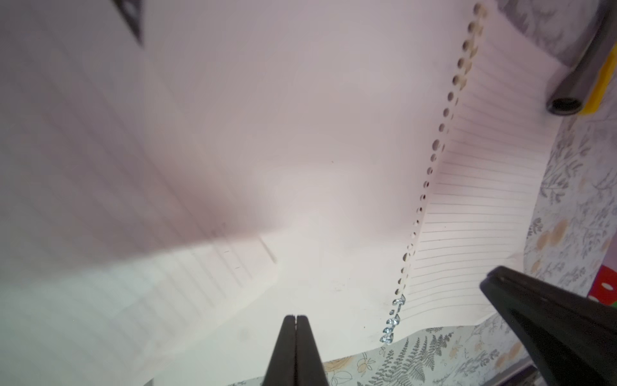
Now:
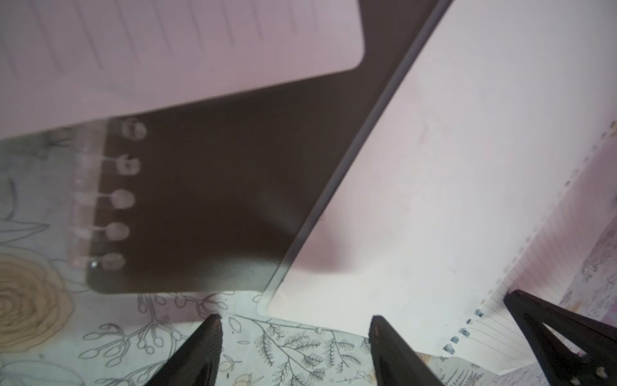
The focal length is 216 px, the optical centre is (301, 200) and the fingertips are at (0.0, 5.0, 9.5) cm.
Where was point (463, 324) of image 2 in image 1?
[387, 317]
